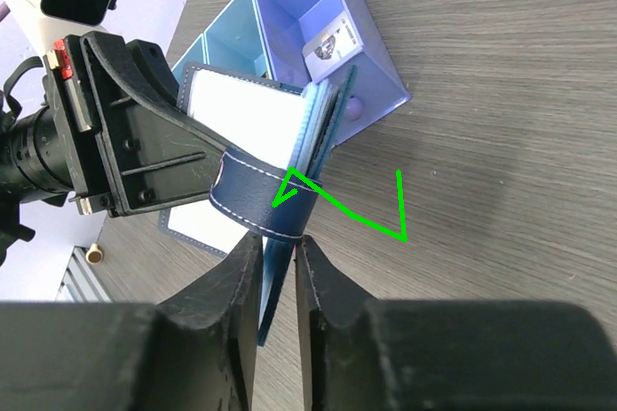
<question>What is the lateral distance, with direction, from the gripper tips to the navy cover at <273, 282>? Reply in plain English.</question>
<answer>In the left-right direction, the navy cover at <273, 282> is displaced from the claw by 0.1 cm to the left.</answer>
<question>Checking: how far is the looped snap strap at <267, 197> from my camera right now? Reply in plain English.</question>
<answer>The distance between the camera and the looped snap strap at <267, 197> comes out to 12.6 cm.</answer>
